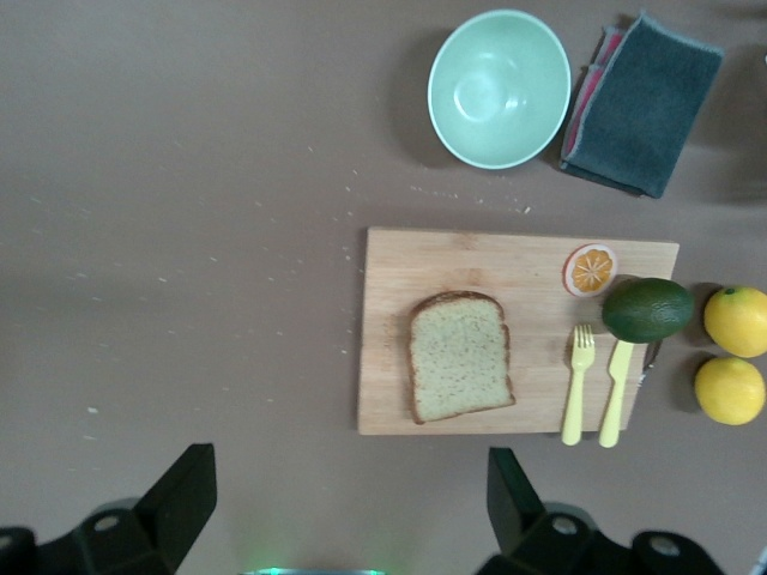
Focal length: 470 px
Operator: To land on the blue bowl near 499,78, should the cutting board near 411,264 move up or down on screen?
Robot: Up.
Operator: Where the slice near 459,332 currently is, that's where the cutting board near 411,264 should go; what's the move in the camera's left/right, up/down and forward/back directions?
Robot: Right by 50 millimeters; down by 69 millimeters; forward by 15 millimeters.
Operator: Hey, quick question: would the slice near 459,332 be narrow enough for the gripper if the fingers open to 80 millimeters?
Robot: No.
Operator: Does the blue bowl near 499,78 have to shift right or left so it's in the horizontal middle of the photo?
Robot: Left.
